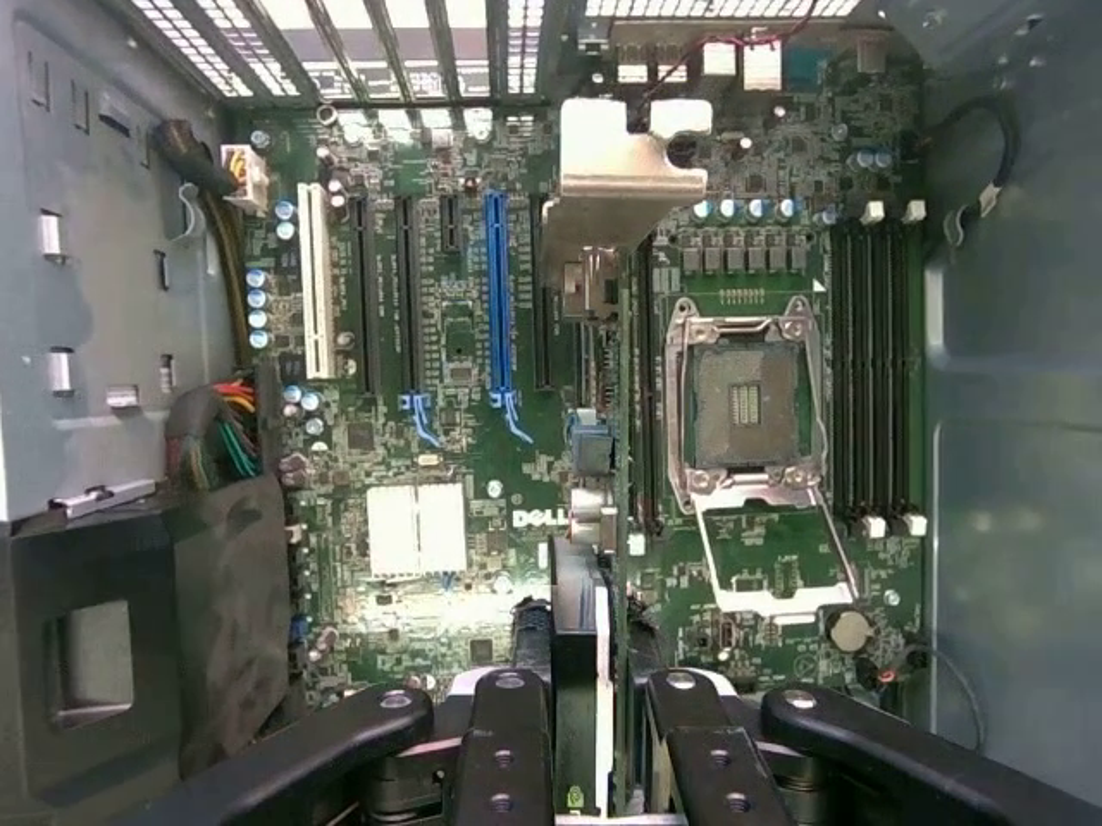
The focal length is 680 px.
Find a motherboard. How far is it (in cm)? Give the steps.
Pixel: (441, 382)
Edges: (284, 392), (920, 368)
Span in the image = √((920 − 284)² + (392 − 368)²) = 636 px
Physical span ≈ 30.1 cm
Distance from the camera = focal length × physical span ÷ span in the image = 680 × 30.1 ÷ 636 = 32.2 cm
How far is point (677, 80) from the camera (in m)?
0.30
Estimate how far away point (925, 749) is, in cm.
8.6
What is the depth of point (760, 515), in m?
0.33
